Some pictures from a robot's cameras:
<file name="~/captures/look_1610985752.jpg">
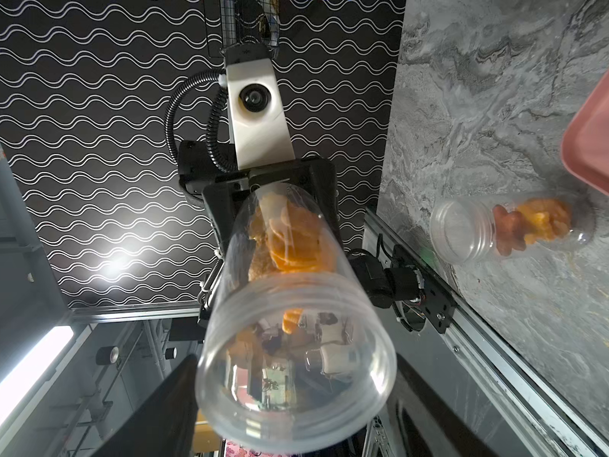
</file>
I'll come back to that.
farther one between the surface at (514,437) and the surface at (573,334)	the surface at (514,437)
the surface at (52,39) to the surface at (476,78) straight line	82.4 cm
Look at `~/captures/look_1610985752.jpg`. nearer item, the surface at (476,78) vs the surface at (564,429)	the surface at (564,429)
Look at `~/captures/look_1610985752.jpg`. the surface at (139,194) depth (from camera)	65.9 cm
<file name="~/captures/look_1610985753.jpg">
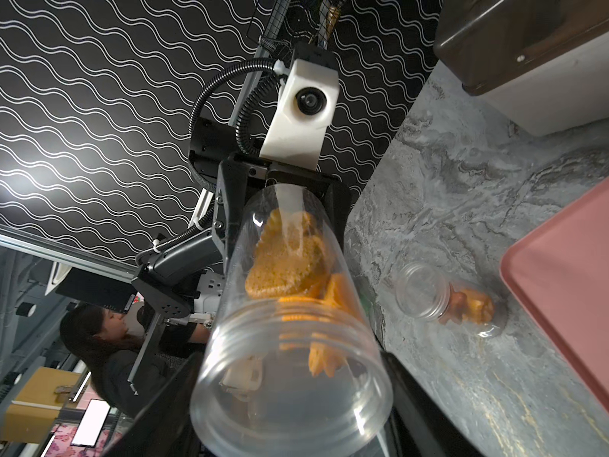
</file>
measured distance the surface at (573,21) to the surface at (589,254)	21.6 cm
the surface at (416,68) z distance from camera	69.8 cm
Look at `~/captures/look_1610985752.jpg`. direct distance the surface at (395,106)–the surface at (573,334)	50.0 cm
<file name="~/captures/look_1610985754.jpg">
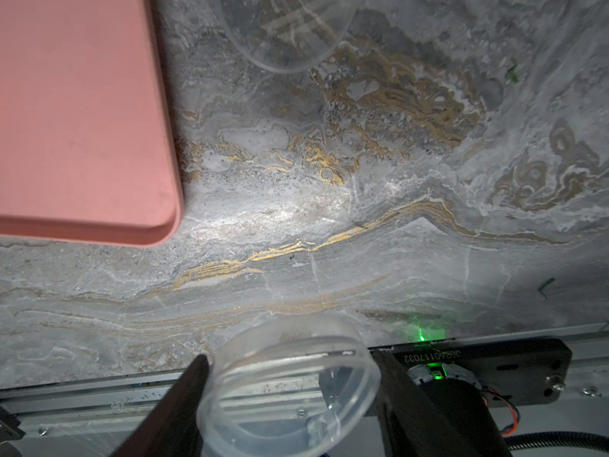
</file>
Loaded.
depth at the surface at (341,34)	12.4 cm
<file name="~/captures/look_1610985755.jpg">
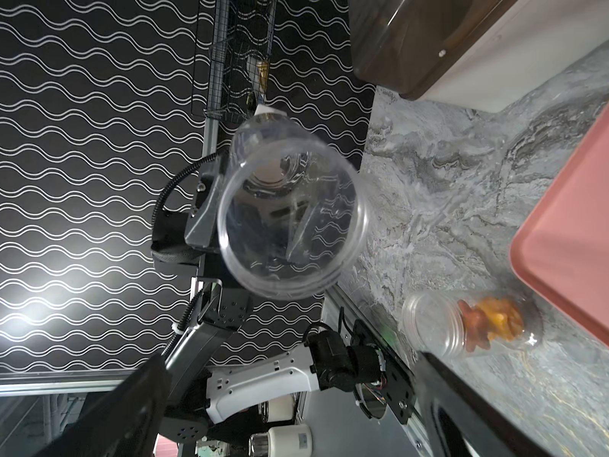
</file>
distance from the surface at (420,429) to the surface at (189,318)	39.7 cm
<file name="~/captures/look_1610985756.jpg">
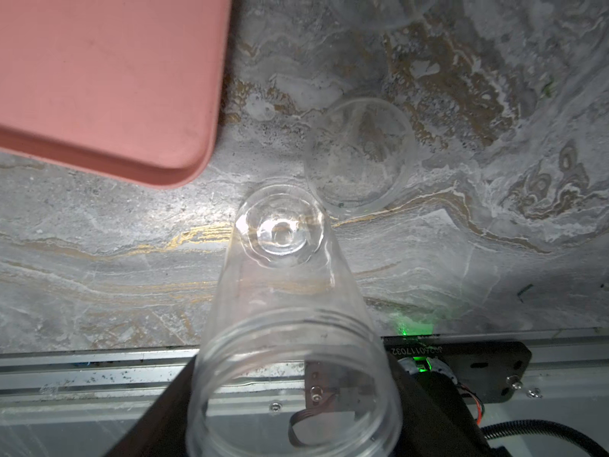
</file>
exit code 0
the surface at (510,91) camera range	14.9 cm
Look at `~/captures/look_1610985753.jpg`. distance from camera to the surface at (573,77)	27.5 cm
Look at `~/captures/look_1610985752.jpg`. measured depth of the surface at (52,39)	51.6 cm
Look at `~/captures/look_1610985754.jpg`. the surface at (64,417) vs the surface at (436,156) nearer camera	the surface at (436,156)
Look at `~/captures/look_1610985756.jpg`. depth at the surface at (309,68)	13.7 cm
